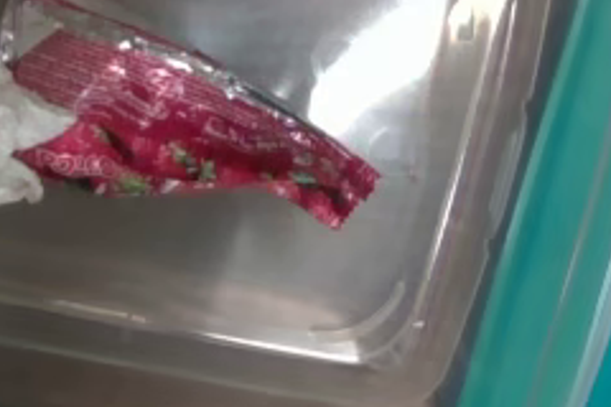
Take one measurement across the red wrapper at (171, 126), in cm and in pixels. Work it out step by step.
Real size ≈ 5.1 cm
Endpoints: (128, 193), (214, 61)
Size in pixels = sqrt((214 - 128)^2 + (193 - 61)^2) = 158 px
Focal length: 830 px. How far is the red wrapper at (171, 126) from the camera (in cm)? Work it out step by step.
Distance = focal length * real size / size in pixels = 830 * 5.1 / 158 = 26.8 cm
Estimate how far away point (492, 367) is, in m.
0.310
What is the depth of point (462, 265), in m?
0.310
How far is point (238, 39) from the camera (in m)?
0.292
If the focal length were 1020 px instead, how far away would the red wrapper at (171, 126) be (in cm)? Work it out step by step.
Distance = focal length * real size / size in pixels = 1020 * 5.1 / 158 = 32.9 cm
